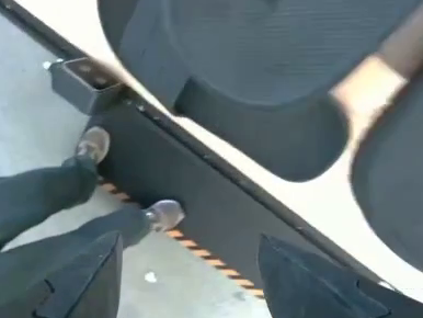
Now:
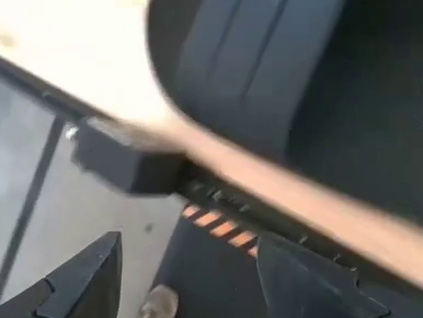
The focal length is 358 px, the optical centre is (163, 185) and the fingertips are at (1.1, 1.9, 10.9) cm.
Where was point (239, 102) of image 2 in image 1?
[154, 79]
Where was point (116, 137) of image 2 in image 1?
[84, 82]
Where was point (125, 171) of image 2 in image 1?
[86, 103]
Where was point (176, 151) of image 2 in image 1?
[118, 84]
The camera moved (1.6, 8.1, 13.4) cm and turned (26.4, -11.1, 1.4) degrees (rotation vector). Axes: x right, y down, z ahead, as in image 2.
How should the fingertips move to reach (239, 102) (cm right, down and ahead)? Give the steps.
Same point in image 1: (154, 79)
Lens distortion: small
Corrected for the turn = (154, 79) rotated by (-26.4, 11.1, -1.4) degrees = (224, 247)
Shift in y = 247 - 102 = 145 px
Pixels from centre = 247 - 185 = 62 px
Depth = (focal length * move down - pixels from centre * move ahead) / shift = (358 * 8.1 - 62 * 13.4) / 145 = (2899.8 - 830.8) / 145 = 2069 / 145 = 14.3 cm
Right of the camera = (x - centre x) * depth / focal length = (239 - 163) * 14.3 / 358 = 3.0 cm
Down from the camera = (y - centre y) * depth / focal length = (102 - 185) * 14.3 / 358 = -3.3 cm
From the fingertips = (right, down, depth) - fingertips = (3.0, -3.3, 14.3) - (1.1, 1.9, 10.9) = (1.9, -5.2, 3.4) cm
Would closing now pinch that exact spot? no
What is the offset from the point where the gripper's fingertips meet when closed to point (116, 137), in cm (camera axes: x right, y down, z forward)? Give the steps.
Same point in image 1: (84, 82)
Lens distortion: small
Corrected for the turn = (84, 82) rotated by (-26.4, 11.1, -1.4) degrees = (156, 252)
Shift in y = 252 - 137 = 115 px
Pixels from centre = 252 - 185 = 67 px
Depth = (focal length * move down - pixels from centre * move ahead) / shift = (358 * 8.1 - 67 * 13.4) / 115 = (2899.8 - 897.8) / 115 = 2002 / 115 = 17.4 cm
Right of the camera = (x - centre x) * depth / focal length = (116 - 163) * 17.4 / 358 = -2.3 cm
Down from the camera = (y - centre y) * depth / focal length = (137 - 185) * 17.4 / 358 = -2.3 cm
From the fingertips = (right, down, depth) - fingertips = (-2.3, -2.3, 17.4) - (1.1, 1.9, 10.9) = (-3.4, -4.2, 6.5) cm
Would closing now pinch that exact spot? no
